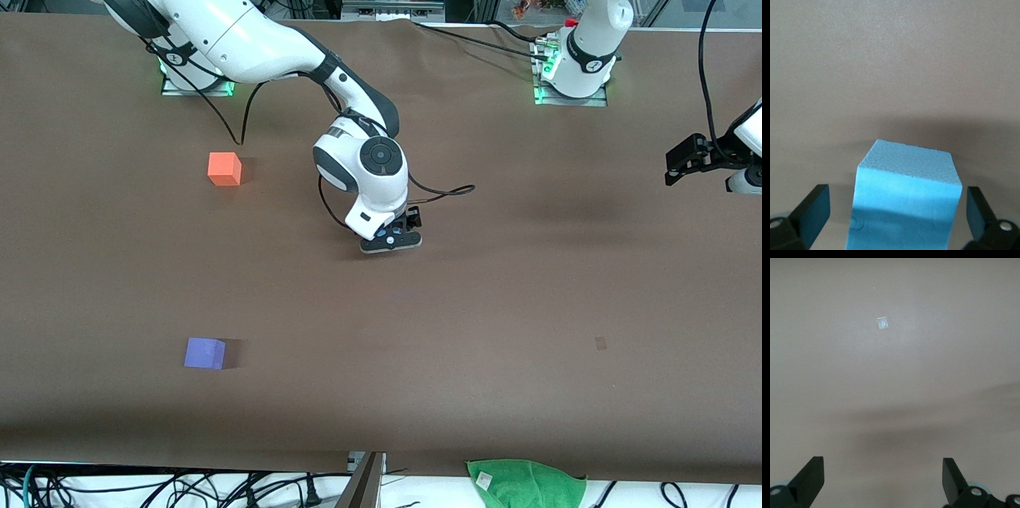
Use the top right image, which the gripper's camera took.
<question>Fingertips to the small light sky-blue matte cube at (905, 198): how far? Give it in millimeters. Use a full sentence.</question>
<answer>Measured from the fingertips, the small light sky-blue matte cube at (905, 198) is 35 mm away.</answer>
